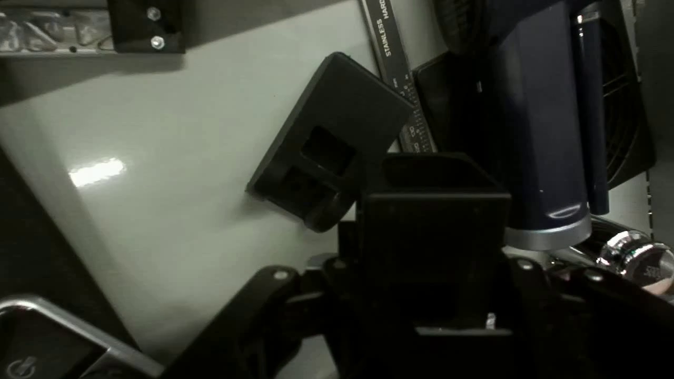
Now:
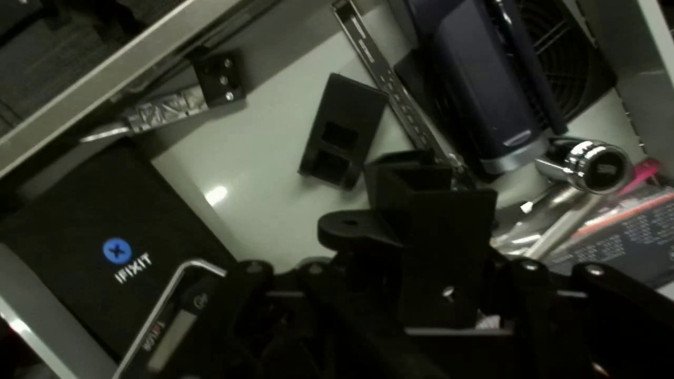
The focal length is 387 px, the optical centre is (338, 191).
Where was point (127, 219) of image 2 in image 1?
out of view
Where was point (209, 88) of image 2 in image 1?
[124, 20]
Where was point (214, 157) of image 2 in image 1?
[108, 133]
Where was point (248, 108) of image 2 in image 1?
[184, 69]
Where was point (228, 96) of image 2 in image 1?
[156, 42]
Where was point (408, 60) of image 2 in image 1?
[437, 66]
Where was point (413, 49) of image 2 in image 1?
[448, 53]
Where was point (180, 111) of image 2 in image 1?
[62, 43]
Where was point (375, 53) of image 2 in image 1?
[394, 44]
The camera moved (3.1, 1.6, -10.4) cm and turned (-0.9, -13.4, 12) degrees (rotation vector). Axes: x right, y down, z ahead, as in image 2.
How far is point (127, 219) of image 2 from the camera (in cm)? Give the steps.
Match in image 1: out of view, so can't triangulate
Depth ~ 30.3 cm
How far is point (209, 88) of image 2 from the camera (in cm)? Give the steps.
Match in image 1: (124, 20)
Lens distortion: small
With the camera's turn undone = (124, 20) rotated by (0.9, 13.4, -12) degrees = (202, 65)
Disparity in y = 65 - 88 = -23 px
Pixels from centre = 65 - 191 = -126 px
Depth = (focal length * move down - pixels from centre * move ahead) / disparity = (387 * 1.6 - (-126) * (-10.4)) / (-23) = (619.2 - 1310.4) / (-23) = -691.2 / (-23) = 30.1 cm
